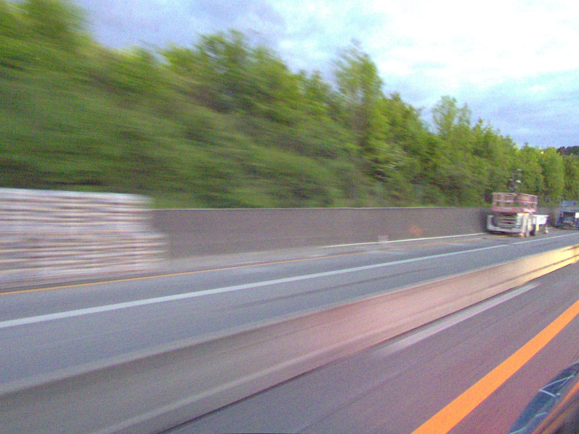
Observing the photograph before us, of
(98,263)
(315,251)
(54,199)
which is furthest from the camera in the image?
(315,251)

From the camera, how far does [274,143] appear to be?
17.2 meters

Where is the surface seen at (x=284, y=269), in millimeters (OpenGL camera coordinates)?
(-127, -1314, -9263)

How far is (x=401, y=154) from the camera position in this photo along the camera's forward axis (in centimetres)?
2638

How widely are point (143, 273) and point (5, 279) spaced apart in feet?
8.58

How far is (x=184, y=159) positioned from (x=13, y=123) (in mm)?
4974

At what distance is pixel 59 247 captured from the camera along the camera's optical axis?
6953 mm

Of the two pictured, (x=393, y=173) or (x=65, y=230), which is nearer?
(x=65, y=230)

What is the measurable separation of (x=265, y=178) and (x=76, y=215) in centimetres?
834

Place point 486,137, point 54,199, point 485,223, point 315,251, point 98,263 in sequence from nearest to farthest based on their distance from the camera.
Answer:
point 54,199, point 98,263, point 315,251, point 485,223, point 486,137

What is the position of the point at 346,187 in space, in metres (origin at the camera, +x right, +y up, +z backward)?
(3.19, 1.61, -20.59)

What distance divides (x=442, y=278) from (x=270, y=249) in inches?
224

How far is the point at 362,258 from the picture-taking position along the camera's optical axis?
39.1 ft

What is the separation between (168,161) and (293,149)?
713 centimetres

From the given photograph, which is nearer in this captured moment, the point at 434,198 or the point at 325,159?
the point at 325,159

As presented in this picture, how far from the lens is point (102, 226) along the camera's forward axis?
7.64 meters

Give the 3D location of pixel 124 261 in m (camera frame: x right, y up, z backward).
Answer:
(-3.75, -0.98, -7.92)

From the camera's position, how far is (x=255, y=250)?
12.1 m

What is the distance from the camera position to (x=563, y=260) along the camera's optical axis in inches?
417

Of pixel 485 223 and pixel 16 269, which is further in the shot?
pixel 485 223

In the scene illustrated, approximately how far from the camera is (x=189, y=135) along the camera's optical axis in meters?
14.7

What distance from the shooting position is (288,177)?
1583 centimetres

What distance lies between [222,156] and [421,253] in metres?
8.46
